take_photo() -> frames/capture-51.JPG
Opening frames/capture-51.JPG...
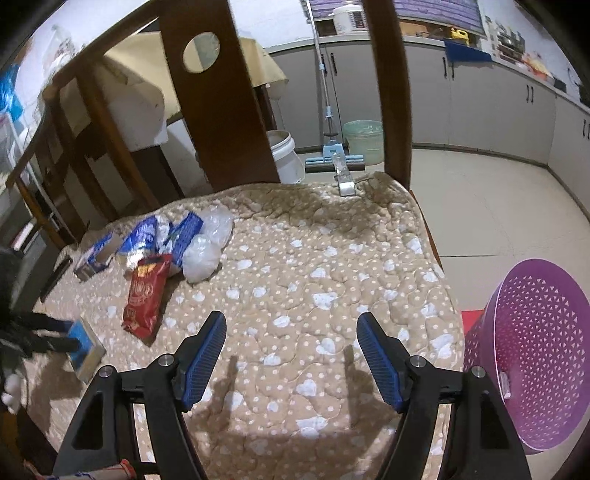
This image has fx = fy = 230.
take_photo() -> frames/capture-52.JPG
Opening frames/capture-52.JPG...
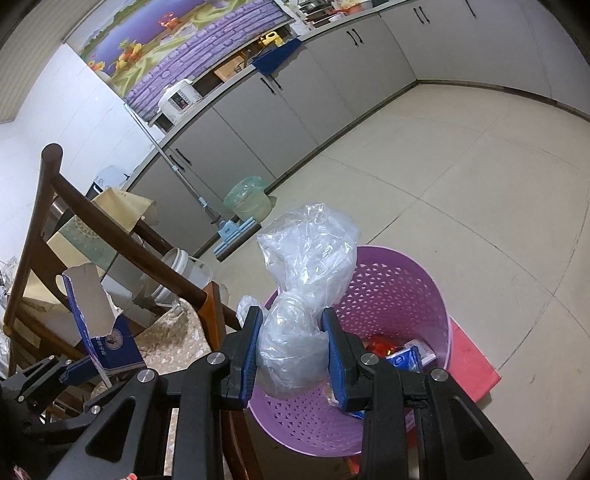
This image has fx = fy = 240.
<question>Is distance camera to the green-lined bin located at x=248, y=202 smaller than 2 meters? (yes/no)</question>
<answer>Yes.</answer>
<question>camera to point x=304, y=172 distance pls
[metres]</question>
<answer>1.470 meters.</answer>
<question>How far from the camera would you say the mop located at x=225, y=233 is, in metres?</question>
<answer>1.325 meters.</answer>
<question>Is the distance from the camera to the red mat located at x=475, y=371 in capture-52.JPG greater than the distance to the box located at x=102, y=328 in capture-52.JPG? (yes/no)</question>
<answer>Yes.</answer>
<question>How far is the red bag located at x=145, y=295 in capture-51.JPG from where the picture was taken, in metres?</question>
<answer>0.180 meters.</answer>
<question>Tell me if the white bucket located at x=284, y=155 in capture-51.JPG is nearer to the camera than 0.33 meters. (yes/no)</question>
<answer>No.</answer>
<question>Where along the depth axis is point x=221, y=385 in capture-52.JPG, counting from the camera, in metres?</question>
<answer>0.066 meters.</answer>
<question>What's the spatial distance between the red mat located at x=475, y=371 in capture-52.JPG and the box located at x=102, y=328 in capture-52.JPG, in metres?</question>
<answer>0.464 meters.</answer>
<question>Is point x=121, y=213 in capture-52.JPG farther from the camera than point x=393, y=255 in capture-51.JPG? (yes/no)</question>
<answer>Yes.</answer>
